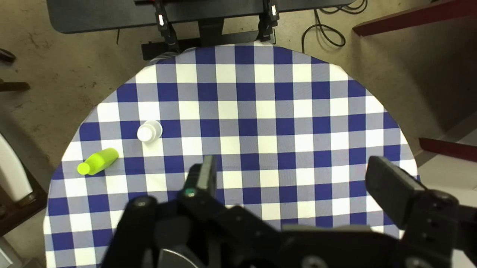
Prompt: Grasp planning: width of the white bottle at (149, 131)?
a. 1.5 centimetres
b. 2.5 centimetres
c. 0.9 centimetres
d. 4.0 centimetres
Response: d. 4.0 centimetres

